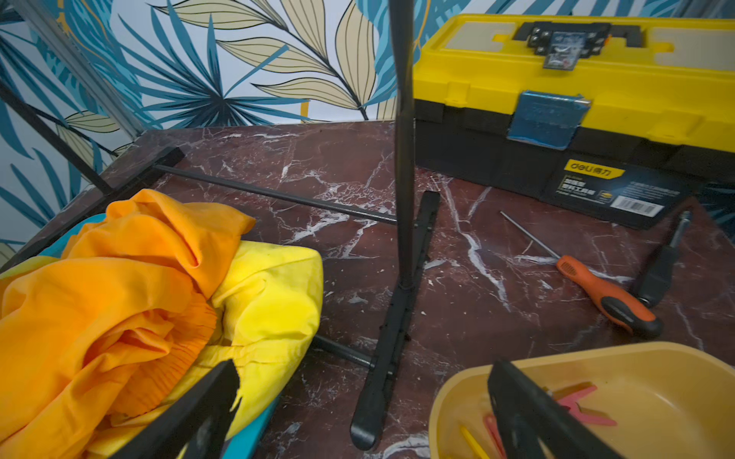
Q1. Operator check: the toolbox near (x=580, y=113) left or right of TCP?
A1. Right

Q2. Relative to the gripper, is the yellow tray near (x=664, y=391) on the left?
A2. Nope

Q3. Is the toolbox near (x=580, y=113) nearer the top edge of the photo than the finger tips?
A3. Yep

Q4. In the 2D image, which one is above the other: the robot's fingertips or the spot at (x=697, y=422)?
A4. The robot's fingertips

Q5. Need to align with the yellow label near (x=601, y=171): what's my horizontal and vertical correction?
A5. 29.0 cm right / 0.4 cm up

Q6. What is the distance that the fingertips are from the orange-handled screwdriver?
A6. Approximately 32.1 cm

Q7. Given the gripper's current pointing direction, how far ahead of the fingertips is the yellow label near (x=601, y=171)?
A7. Approximately 24.8 cm

